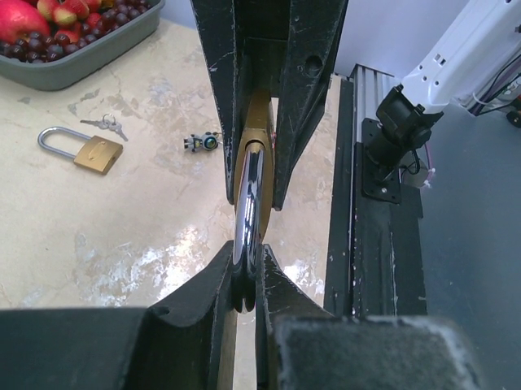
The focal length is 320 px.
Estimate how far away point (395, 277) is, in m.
0.467
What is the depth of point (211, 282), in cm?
9.7
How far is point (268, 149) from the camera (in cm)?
14.8
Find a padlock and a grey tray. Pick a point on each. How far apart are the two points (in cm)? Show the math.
Padlock: at (98, 154), depth ≈ 46.0 cm
Grey tray: at (53, 76), depth ≈ 49.2 cm
Gap across the image ≈ 15.6 cm
Depth gap = 49.2 - 46.0 = 3.2 cm
Distance = √(gap across the image² + depth gap²) = √(15.6² + 3.2²) = 15.9 cm
